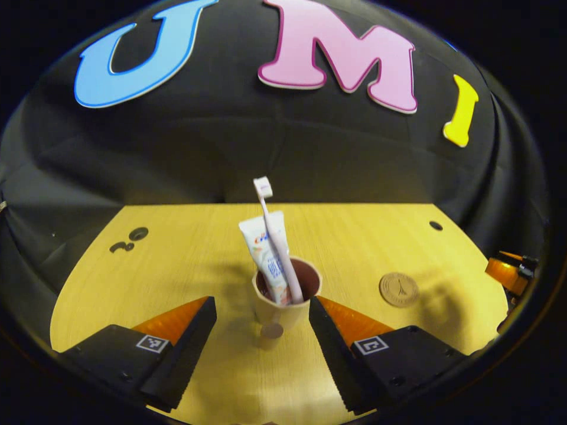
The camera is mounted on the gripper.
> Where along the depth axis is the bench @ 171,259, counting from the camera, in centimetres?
The bench @ 171,259 sits about 27.9 cm away.
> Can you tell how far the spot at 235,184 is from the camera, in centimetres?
Somewhere near 38.2 cm.
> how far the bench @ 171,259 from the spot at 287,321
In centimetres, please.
Around 23.0 cm.
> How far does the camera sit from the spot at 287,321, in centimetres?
It's 17.5 cm away.
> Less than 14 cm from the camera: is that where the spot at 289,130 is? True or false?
False
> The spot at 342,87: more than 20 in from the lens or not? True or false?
False
